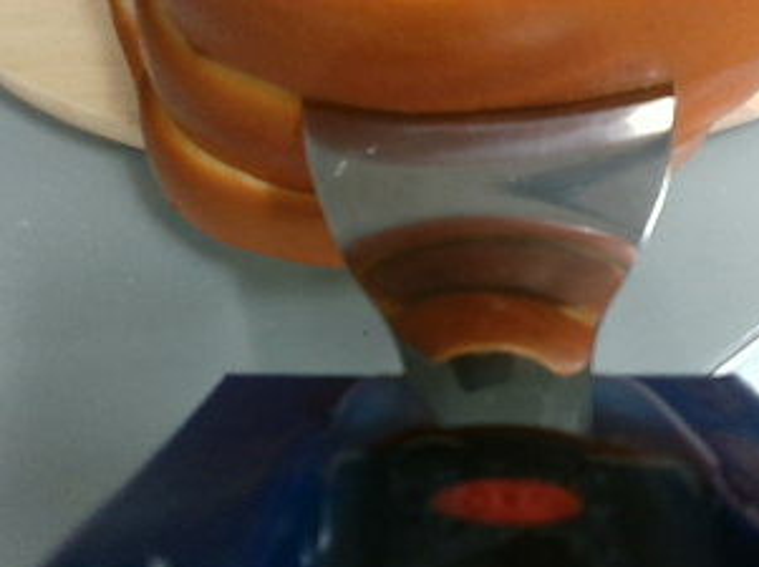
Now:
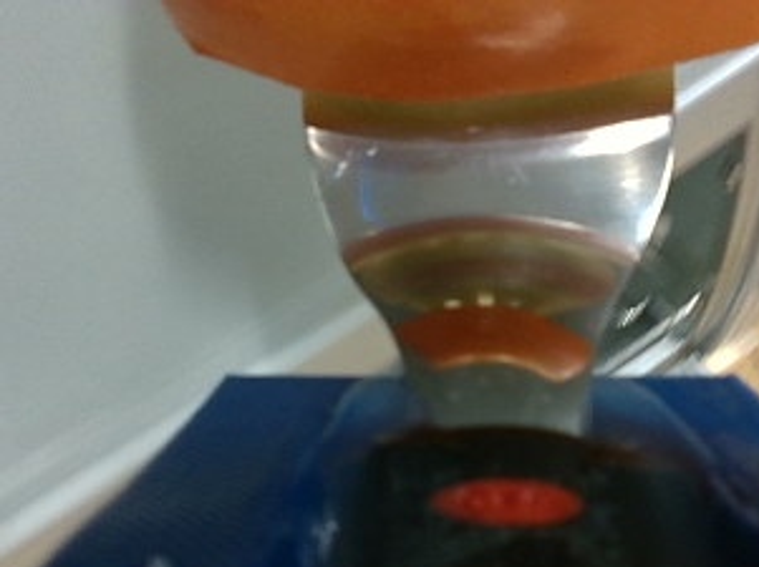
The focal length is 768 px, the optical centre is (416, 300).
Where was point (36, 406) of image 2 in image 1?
out of view
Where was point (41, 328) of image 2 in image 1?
out of view
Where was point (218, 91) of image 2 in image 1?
[148, 375]
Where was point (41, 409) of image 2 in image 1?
out of view
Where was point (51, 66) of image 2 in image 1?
out of view
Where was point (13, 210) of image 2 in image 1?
out of view
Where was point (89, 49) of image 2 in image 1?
out of view
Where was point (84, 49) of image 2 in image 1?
out of view
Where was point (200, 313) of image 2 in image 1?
out of view
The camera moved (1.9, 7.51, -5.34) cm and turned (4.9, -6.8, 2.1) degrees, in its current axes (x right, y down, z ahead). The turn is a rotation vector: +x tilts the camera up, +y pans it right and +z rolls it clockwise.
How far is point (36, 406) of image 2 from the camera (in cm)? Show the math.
Same point in image 1: out of view, so can't triangulate
Depth by eye: about 16.2 cm
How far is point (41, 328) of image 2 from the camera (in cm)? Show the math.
Same point in image 1: out of view, so can't triangulate
Depth by eye: about 16.7 cm
